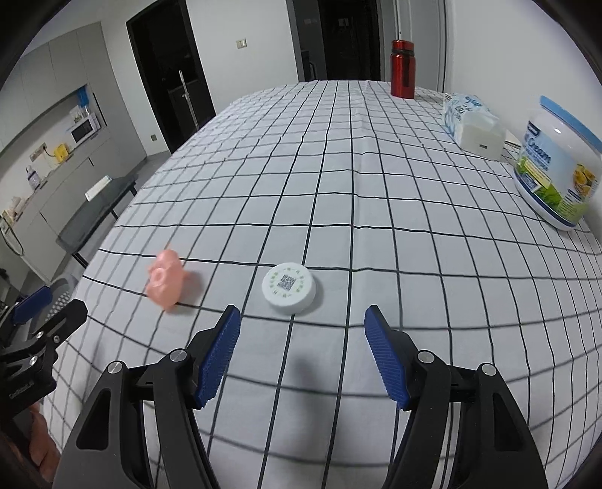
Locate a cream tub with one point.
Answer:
(560, 169)

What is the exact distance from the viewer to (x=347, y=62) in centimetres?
238.9

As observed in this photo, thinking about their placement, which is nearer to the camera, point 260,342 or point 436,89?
point 260,342

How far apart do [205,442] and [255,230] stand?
0.617 feet

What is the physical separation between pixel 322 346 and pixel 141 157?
338.2cm

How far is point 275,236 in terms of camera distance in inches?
8.28

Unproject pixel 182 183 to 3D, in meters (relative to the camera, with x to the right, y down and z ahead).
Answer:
(-0.183, -0.111, 0.306)

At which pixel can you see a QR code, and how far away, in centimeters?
(287,281), 16.5 centimeters

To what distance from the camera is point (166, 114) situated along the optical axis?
205.4 centimetres

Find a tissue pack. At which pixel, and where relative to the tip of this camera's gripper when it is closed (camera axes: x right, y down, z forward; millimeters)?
(470, 120), offset (264, -252, 116)

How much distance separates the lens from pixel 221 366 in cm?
8.2

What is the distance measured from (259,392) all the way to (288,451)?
0.144 ft

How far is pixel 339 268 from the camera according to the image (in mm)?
181

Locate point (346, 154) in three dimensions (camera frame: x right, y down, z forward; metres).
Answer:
(0.059, -0.139, 0.288)

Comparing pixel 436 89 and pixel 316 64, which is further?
pixel 316 64

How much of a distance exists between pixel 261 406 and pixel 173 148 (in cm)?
311.3

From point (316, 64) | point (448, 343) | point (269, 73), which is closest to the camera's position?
point (448, 343)

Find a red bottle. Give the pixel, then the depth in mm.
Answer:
(402, 69), 432 mm

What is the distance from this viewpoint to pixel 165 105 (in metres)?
1.985

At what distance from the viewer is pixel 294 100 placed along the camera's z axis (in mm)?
525

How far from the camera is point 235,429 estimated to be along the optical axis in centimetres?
11.3
